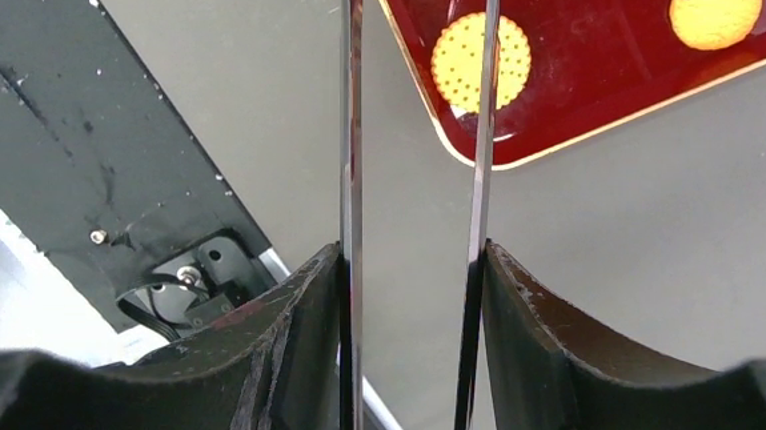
- Tell me: right or left, which direction moves the gripper away from the orange cookie at <457, 53>?
= left
- With the red tray at <610, 63> held fixed, is a leftward move what the gripper needs to line up with it?
= No.
- Picture the gripper moving 20 cm forward the way it points: would its fingertips end up past the orange cookie at <457, 53>?
= Yes.
- Would the fingertips end up beyond the red tray at <610, 63> if the gripper moved forward exactly 8 cm?
= No.
